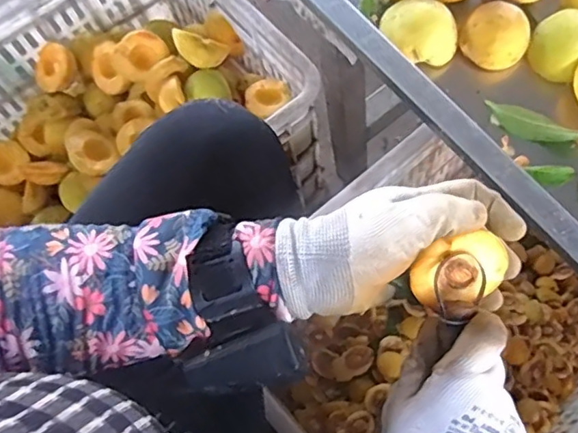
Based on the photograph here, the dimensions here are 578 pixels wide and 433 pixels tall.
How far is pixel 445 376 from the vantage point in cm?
30.1

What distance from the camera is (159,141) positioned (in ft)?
1.44

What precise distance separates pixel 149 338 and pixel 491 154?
26.4 cm

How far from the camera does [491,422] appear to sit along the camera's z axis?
0.946 feet

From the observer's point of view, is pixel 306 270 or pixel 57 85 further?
pixel 57 85

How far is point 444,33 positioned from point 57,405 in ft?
1.31

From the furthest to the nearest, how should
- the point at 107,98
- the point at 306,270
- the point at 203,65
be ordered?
the point at 107,98
the point at 203,65
the point at 306,270

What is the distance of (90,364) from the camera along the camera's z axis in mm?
346

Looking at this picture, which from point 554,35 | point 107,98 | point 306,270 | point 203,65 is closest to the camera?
point 306,270

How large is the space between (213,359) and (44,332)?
94mm

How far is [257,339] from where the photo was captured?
0.31m

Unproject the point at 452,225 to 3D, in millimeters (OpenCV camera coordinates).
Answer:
(93, 5, 302)

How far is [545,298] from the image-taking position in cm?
71.8

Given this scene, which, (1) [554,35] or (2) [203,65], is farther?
(2) [203,65]

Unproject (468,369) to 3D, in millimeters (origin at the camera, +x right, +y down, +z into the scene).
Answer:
(103, 88, 296)

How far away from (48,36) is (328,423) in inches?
24.06

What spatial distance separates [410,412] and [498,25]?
329mm

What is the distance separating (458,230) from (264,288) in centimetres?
11.7

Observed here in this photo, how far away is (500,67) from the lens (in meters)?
0.47

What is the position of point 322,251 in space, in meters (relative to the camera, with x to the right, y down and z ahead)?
(0.019, 0.020, 0.303)

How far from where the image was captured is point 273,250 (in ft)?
1.02

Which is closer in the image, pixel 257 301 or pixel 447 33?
pixel 257 301

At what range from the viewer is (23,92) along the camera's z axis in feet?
2.69
